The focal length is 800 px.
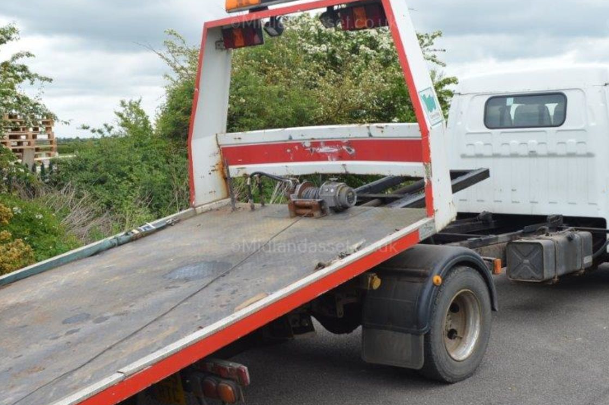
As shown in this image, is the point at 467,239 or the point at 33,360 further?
the point at 467,239

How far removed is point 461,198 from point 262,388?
3751mm

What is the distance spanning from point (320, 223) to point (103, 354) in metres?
2.47

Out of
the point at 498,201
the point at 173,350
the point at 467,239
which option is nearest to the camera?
the point at 173,350

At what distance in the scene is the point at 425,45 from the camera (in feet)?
61.8

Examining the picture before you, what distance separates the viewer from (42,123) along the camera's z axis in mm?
11848

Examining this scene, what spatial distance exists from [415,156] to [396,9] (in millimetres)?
1078

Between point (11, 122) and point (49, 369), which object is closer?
point (49, 369)

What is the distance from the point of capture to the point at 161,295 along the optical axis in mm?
4871

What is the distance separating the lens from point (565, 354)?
6590mm

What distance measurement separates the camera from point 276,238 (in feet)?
19.2

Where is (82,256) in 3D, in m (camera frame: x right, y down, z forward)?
(-1.74, 0.42, 6.27)

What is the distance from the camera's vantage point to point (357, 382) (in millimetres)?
5949

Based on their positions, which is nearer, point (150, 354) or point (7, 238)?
point (150, 354)

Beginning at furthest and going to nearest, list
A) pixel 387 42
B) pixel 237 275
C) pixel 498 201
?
1. pixel 387 42
2. pixel 498 201
3. pixel 237 275

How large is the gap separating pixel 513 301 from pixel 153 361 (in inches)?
225

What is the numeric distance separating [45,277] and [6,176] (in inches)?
241

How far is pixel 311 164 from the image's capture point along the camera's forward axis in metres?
6.69

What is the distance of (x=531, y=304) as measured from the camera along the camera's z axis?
8.47 meters

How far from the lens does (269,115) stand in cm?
1419

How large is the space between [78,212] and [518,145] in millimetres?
6600

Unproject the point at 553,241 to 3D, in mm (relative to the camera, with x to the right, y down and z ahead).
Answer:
(2249, 356, 7190)

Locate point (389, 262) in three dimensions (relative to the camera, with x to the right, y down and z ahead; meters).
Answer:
(0.60, 0.42, 5.61)
